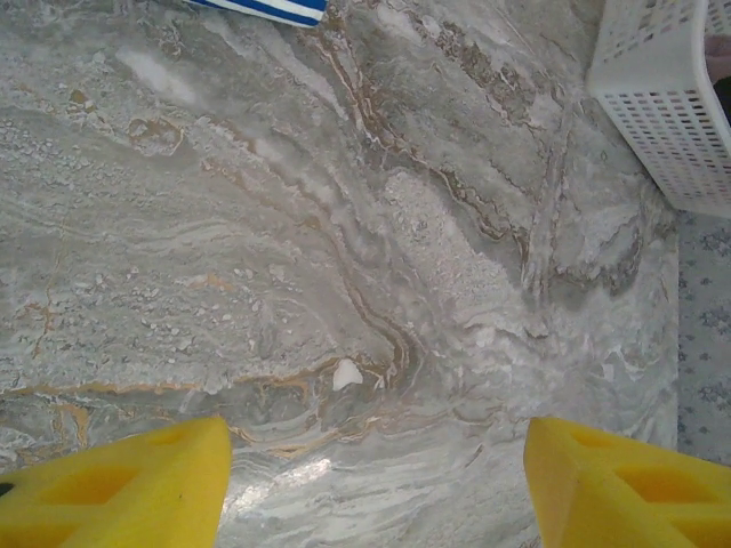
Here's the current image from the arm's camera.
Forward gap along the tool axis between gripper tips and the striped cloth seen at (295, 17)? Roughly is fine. 18 cm
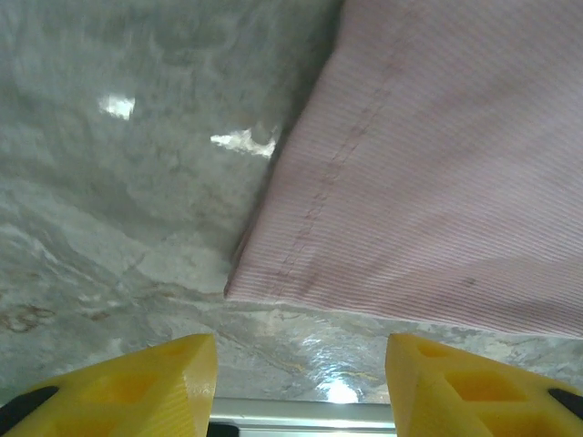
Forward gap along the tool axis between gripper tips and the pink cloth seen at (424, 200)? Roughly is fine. 4 cm
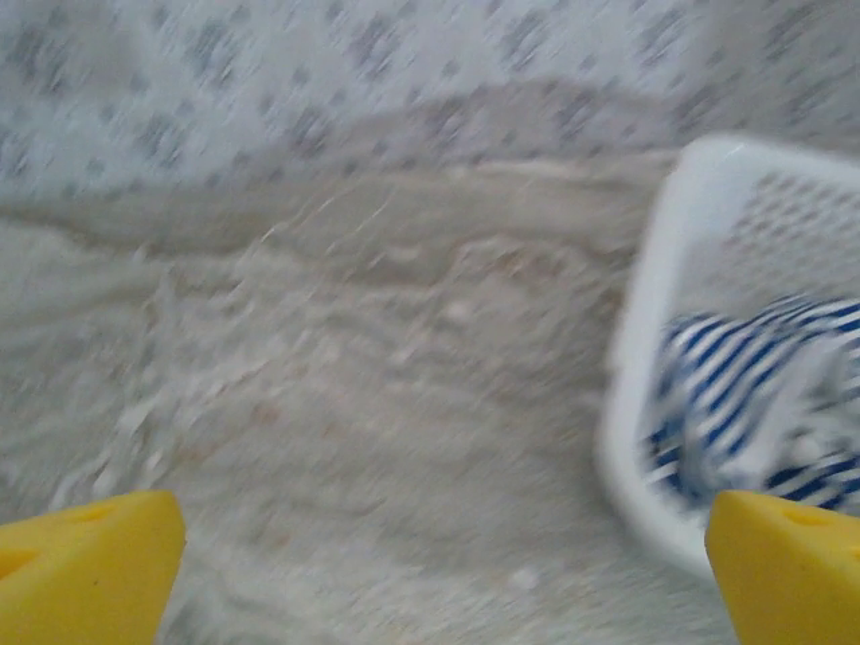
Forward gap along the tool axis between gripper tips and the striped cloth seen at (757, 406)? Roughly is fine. 13 cm
